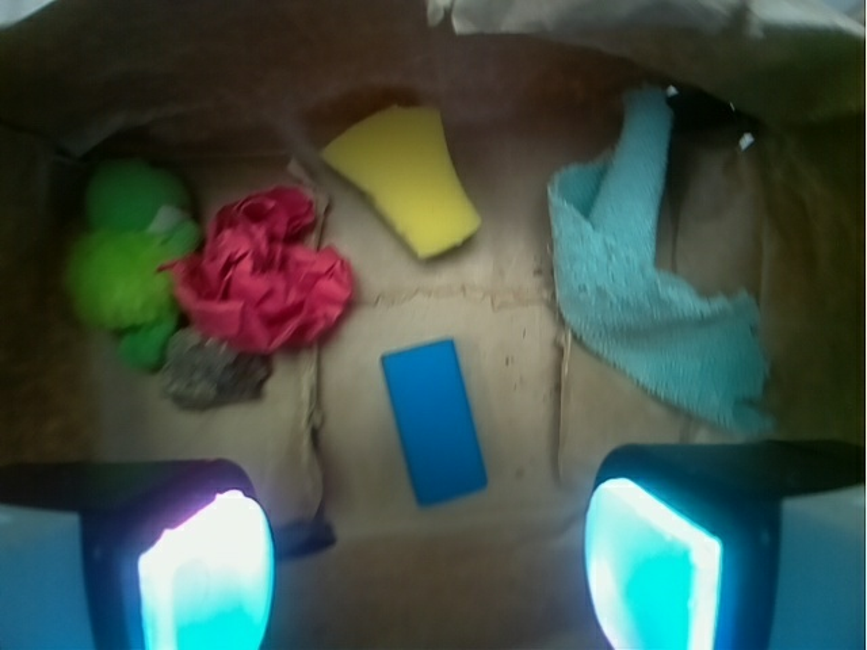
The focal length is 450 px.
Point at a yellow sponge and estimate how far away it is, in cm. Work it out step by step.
Location: (393, 155)
Endpoints: (379, 210), (444, 147)
Span in pixels = √((444 - 379)² + (210 - 147)²) = 91 px
Real span ≈ 3.4 cm
Distance from the camera = focal length · real span / span in pixels = 450 · 3.4 / 91 = 16.8 cm
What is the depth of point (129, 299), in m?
0.151
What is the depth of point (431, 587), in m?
0.184
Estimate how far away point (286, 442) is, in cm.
18.2
